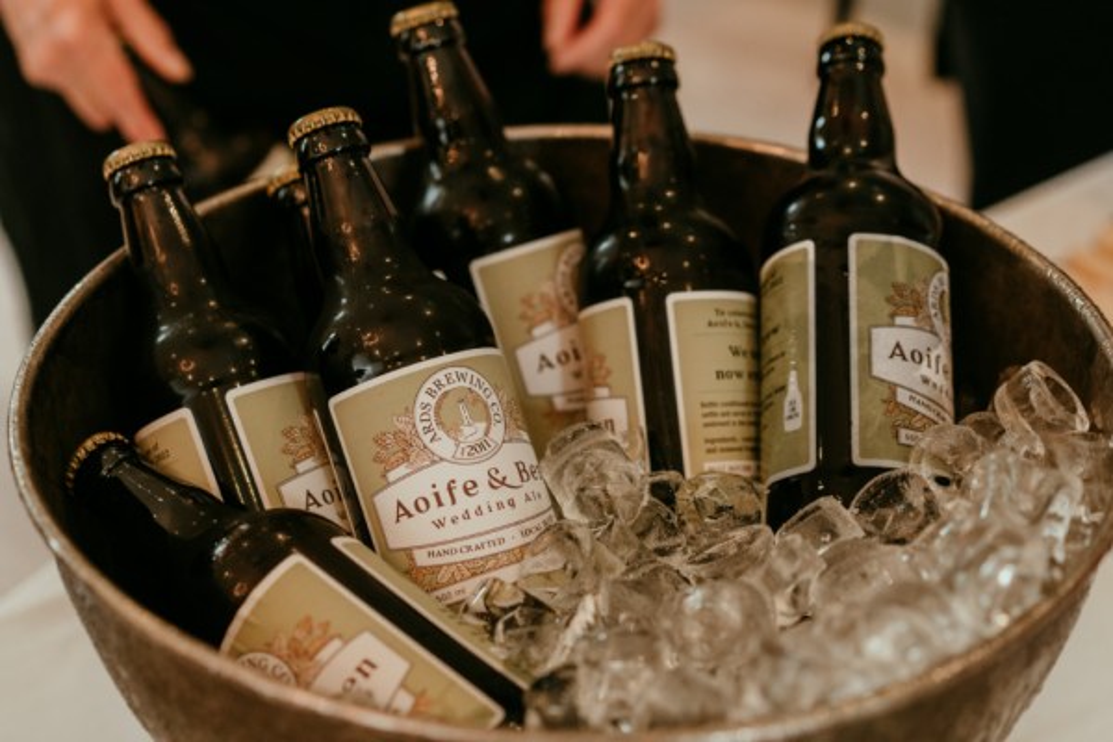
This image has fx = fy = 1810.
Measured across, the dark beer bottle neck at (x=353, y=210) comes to 3.3cm.
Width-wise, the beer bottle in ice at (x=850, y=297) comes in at 7.5cm.
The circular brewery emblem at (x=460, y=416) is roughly 3.7cm across.
